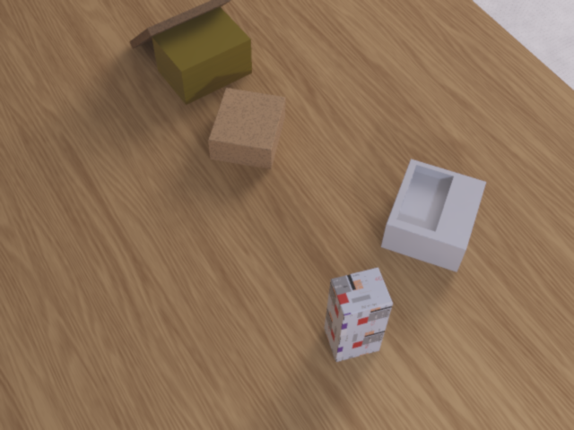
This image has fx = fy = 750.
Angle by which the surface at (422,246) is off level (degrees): 90
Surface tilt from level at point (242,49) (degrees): 90
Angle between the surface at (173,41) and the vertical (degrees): 90
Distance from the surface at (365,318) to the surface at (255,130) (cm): 32
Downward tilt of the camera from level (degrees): 56
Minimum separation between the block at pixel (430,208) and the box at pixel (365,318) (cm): 10
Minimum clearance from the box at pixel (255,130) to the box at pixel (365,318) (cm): 23
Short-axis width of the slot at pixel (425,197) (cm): 5
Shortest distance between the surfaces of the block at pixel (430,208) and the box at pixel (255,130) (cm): 17
